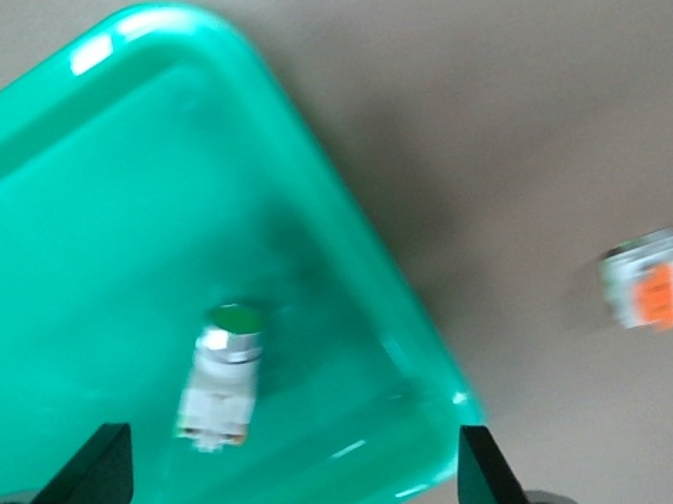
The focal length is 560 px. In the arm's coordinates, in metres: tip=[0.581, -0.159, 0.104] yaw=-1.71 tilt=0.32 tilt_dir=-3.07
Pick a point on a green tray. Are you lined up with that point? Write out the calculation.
Green tray: at (142, 185)
Spot straight below the gripper: (293, 266)
Gap right in the picture: about -0.065 m
Gap up in the picture: about 0.044 m
Picture right, in the arm's axes = (cos(yaw), sin(yaw)) = (cos(-1.71), sin(-1.71)) = (-0.139, -0.990)
Picture up, in the arm's axes = (-sin(yaw), cos(yaw)) = (0.990, -0.139)
Move = gap right * picture right + gap up * picture up = -0.065 * (-0.139, -0.990) + 0.044 * (0.990, -0.139) = (0.053, 0.058) m
Goal = tip + move = (0.581, -0.159) + (0.053, 0.058) = (0.634, -0.101) m
Distance to move = sqrt(0.053^2 + 0.058^2) = 0.079 m
Lined up (within 0.02 m)? 0.079 >= 0.02, so no
